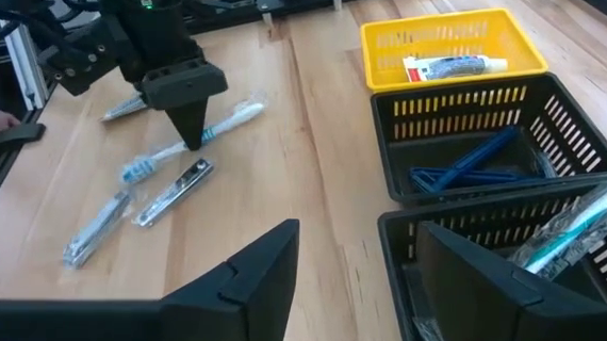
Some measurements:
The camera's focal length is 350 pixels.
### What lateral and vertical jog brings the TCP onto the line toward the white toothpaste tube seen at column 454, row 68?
10.7 centimetres right / 3.3 centimetres up.

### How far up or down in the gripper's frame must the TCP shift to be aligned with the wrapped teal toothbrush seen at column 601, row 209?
3.4 centimetres down.

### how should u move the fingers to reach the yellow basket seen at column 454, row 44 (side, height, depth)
12.3 centimetres right / 5.6 centimetres up / 31.1 centimetres forward.

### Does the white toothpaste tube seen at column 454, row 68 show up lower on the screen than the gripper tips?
No.

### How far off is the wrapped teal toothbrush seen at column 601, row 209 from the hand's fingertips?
Roughly 17.2 centimetres.

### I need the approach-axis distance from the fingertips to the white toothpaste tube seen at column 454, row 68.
Roughly 25.6 centimetres.

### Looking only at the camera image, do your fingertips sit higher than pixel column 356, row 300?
Yes.

